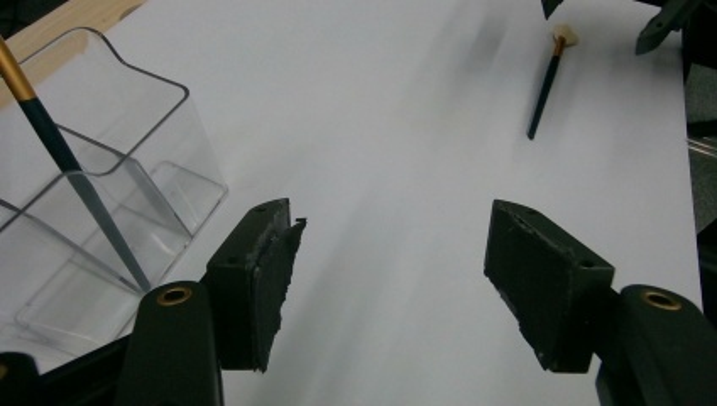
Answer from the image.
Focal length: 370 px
Report the point-to-point distance between the spot at pixel (276, 36) and the spot at pixel (454, 247). (in inches) about 9.9 inches
What's the distance to the spot at pixel (618, 136) from the camera position in inches? about 11.9 inches
Taking depth into account, what's the distance between the spot at pixel (337, 322) and the spot at pixel (618, 136) in inches? about 10.8 inches
Estimate the distance that separates the spot at pixel (274, 156) and the spot at pixel (393, 388). (in inches) about 6.7 inches
In this picture, how far from the camera is the spot at pixel (276, 36) in inches? about 13.3 inches
What's the z-distance of the spot at pixel (393, 388) from the camera in inches? about 7.7 inches
The spot at pixel (268, 36) is less than 20 inches from camera, true? yep
Now determine: the spot at pixel (337, 322) or the spot at pixel (274, 156), which is farther from the camera? the spot at pixel (274, 156)
